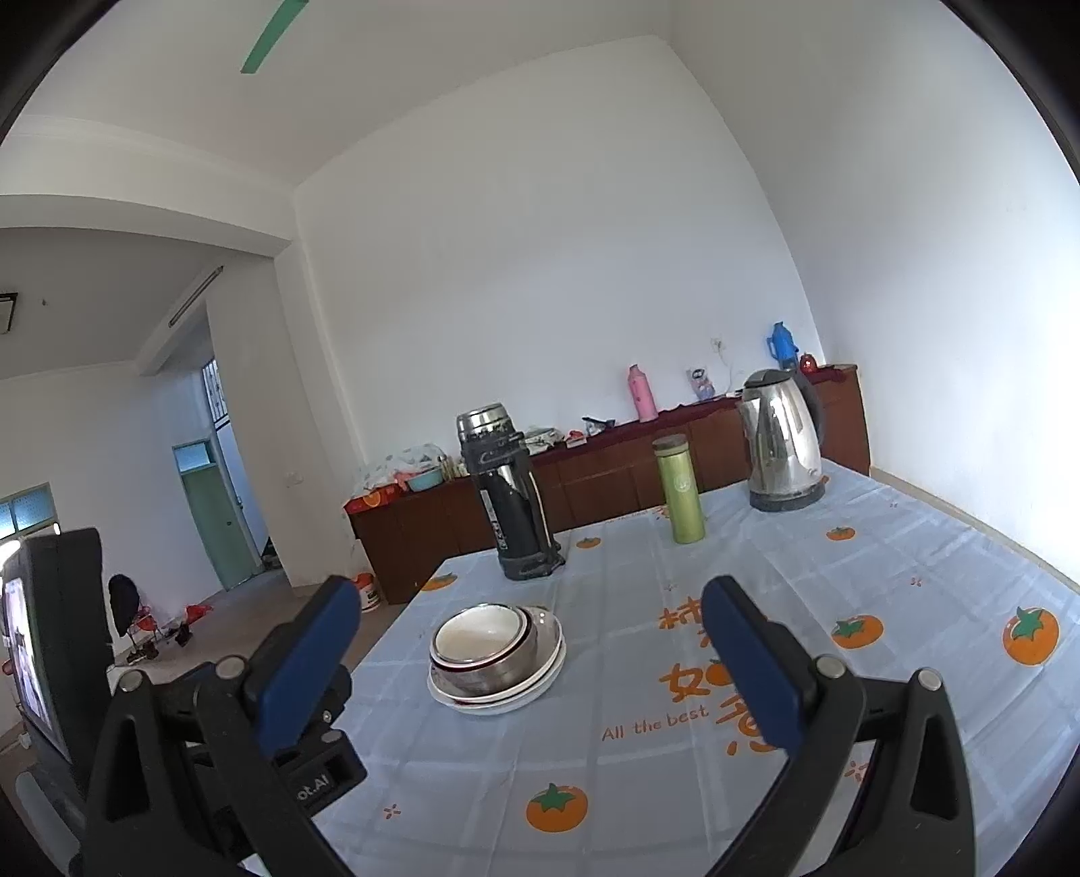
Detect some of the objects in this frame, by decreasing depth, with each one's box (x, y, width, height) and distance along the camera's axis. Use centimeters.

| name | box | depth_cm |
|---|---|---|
| green door | [180, 462, 79, 128] | 490.7 |
| wooden sideboard | [350, 366, 520, 237] | 281.7 |
| light blue bowl | [406, 468, 37, 24] | 281.4 |
| pink thermos | [628, 364, 30, 58] | 255.7 |
| blue thermos | [765, 322, 34, 48] | 231.7 |
| black thermos | [457, 403, 107, 177] | 73.5 |
| green bottle | [652, 434, 53, 110] | 67.3 |
| silver electric kettle | [738, 369, 87, 142] | 63.6 |
| white plate | [429, 606, 134, 100] | 48.4 |
| white plate | [428, 640, 138, 76] | 40.9 |
| stacked metal bowl | [428, 603, 138, 112] | 39.4 |

